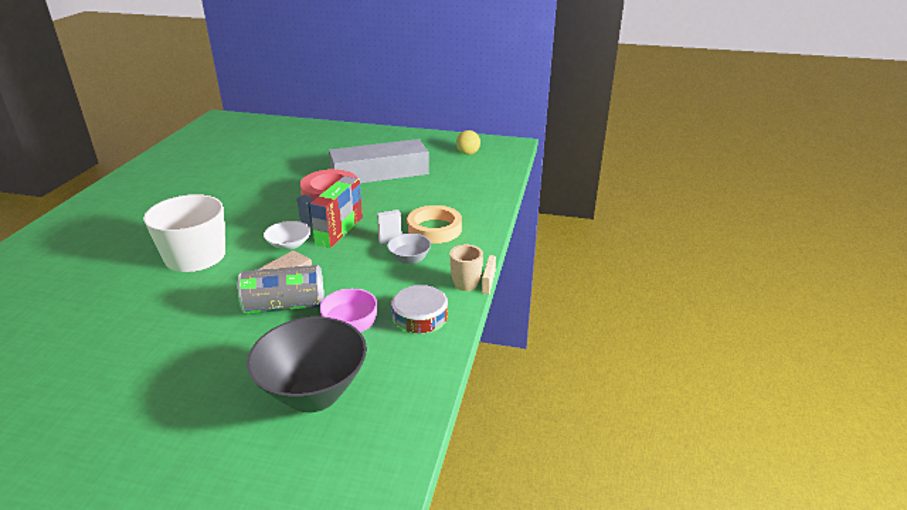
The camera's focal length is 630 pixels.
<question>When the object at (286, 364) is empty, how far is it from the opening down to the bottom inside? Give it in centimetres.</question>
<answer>6.9 cm</answer>
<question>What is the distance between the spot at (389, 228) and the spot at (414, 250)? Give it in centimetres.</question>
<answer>6.3 cm</answer>
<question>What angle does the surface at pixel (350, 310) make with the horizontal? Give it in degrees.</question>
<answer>0°</answer>
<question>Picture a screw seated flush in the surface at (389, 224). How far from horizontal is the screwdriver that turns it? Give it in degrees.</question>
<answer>0°</answer>
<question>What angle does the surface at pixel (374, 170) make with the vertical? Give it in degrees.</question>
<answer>0°</answer>
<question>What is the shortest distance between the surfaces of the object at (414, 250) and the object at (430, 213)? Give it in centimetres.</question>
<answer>1.2 cm</answer>
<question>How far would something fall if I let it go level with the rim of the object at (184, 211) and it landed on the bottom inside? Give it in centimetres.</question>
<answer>8.6 cm</answer>
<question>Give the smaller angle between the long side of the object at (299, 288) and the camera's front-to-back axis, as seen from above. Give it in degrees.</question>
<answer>80°</answer>
